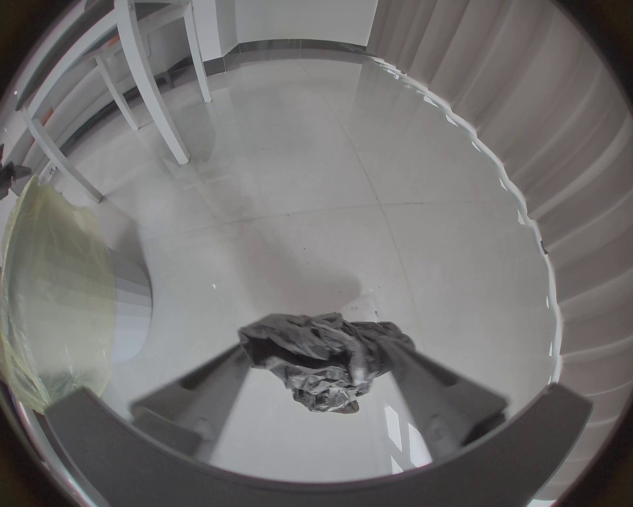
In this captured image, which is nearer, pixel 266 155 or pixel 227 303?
pixel 227 303

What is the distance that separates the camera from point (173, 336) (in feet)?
0.654

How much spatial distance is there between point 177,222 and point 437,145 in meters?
0.747

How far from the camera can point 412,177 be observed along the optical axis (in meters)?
0.354

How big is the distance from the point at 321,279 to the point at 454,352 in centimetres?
27.7

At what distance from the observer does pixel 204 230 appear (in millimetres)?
262

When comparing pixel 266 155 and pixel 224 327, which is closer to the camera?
pixel 224 327

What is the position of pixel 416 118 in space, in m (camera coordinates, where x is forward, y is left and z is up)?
(0.494, -0.389, 0.524)

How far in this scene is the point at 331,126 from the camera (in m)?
0.394

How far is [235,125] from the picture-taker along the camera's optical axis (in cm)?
37.1

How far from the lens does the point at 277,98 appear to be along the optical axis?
1.446 feet

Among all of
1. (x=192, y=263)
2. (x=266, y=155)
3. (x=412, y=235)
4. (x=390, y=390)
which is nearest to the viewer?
(x=390, y=390)

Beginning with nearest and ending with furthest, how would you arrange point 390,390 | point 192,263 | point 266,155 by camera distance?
point 390,390 → point 192,263 → point 266,155

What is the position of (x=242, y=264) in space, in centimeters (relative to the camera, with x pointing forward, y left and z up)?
(24.9, 11.2, -1.5)

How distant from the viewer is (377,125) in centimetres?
42.5

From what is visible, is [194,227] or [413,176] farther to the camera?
[413,176]

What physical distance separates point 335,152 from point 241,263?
0.307 m

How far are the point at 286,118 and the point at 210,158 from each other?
0.236m

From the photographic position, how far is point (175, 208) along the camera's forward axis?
0.890 feet

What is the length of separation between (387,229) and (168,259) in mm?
391

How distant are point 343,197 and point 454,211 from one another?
11.10 inches

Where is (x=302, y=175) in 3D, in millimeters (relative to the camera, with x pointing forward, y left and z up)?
(319, 27, 155)

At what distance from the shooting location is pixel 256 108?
0.411 metres
